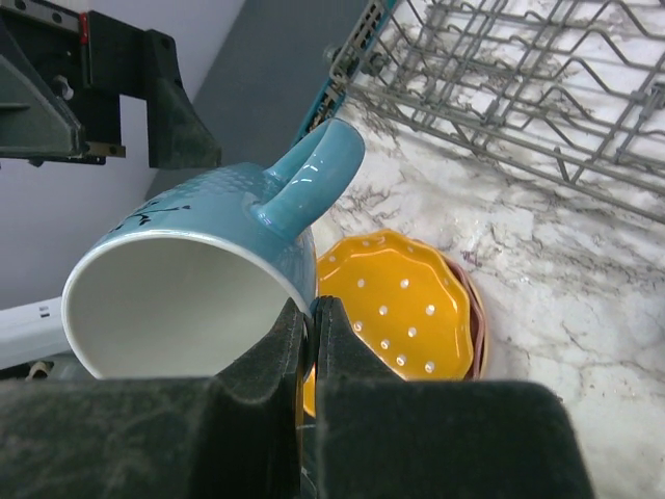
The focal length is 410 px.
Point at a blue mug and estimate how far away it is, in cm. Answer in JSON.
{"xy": [188, 283], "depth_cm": 17.0}
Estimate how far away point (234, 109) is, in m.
0.638
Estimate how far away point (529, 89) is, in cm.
41.8
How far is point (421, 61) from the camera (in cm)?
50.5
